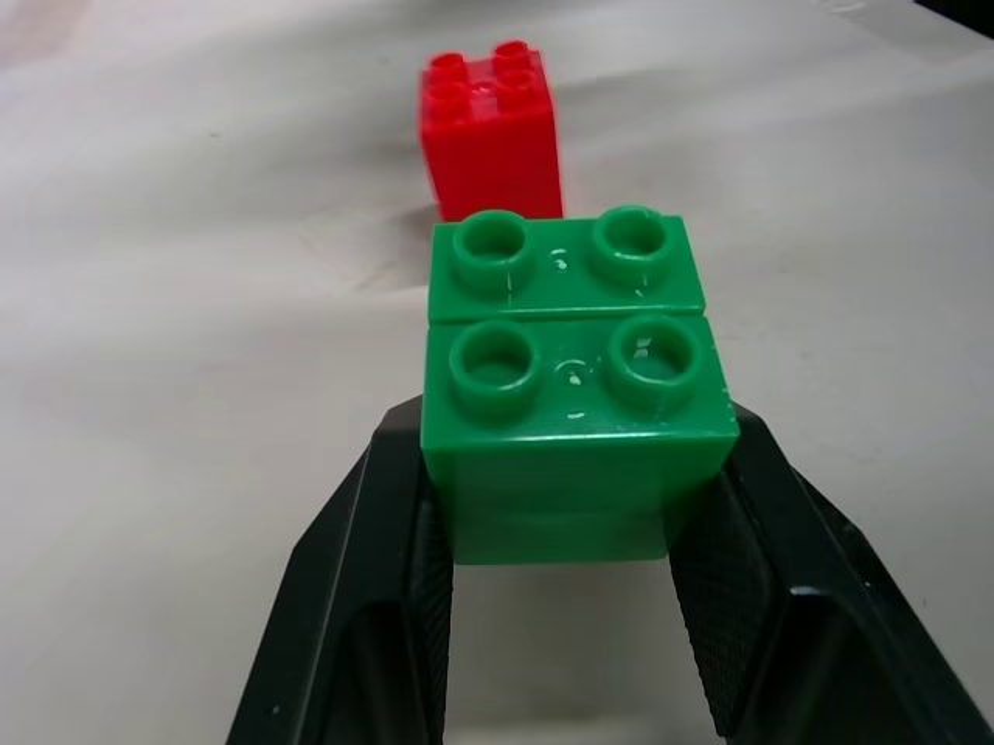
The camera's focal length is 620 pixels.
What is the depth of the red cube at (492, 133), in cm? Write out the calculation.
Physical size ≈ 2.8 cm
Endpoints: (421, 139), (553, 128)
Size in the image = √((553 − 421)² + (139 − 128)²) = 132 px
Depth = focal length × physical size ÷ size in the image = 620 × 2.8 ÷ 132 = 13.2 cm
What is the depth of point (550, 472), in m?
0.069
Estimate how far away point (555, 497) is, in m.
0.073
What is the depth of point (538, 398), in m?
0.067
